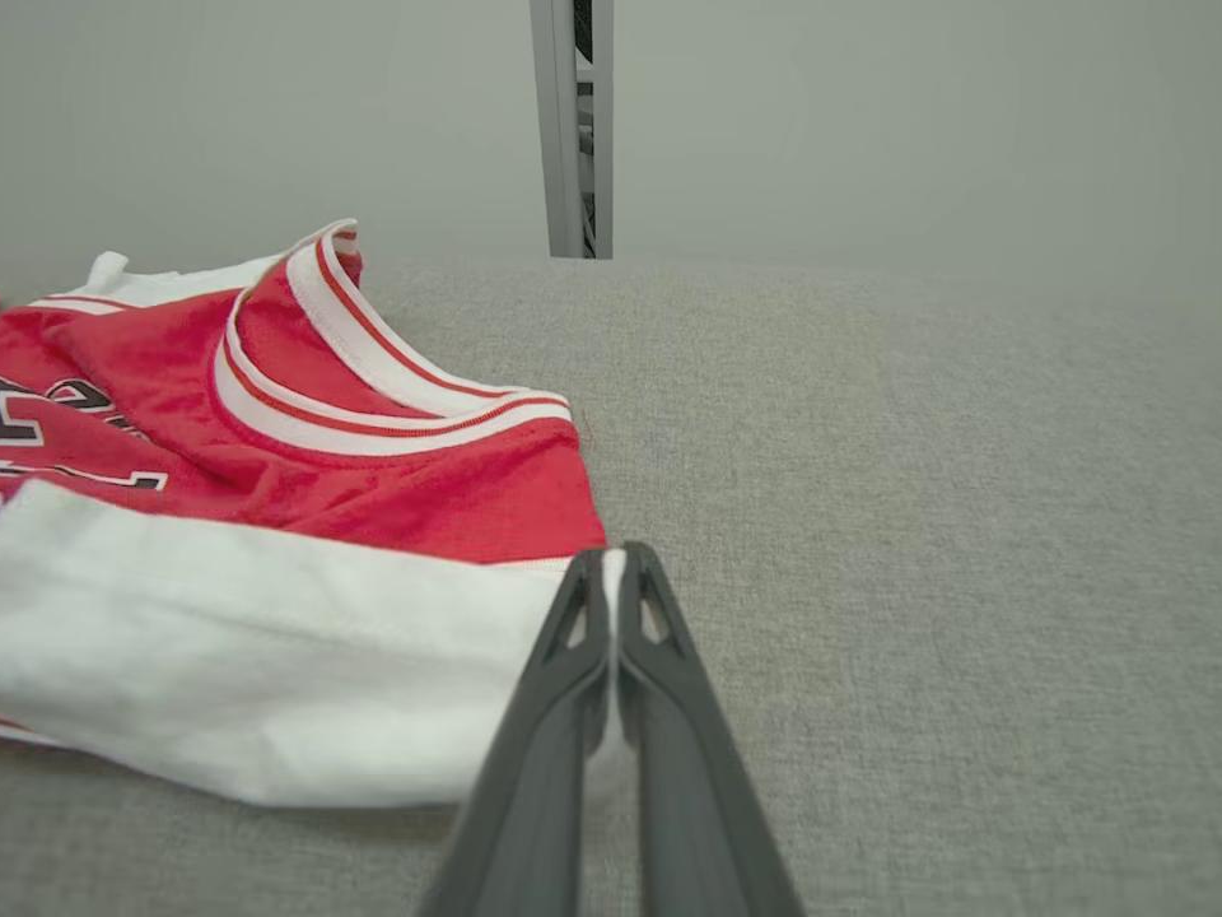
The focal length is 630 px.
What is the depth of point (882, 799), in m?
0.137
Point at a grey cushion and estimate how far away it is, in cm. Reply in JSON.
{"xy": [1026, 524], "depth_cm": 19.8}
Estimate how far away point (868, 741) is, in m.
0.146
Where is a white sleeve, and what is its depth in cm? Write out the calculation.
Pixel: (284, 666)
Edges: (178, 781), (223, 524)
Size in pixels = √((223 - 178)² + (781 - 524)²) = 261 px
Real size ≈ 5.1 cm
Depth = focal length × real size / size in pixels = 630 × 5.1 / 261 = 12.3 cm
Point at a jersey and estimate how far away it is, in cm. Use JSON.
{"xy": [205, 396], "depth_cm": 22.2}
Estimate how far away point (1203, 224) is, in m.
0.575
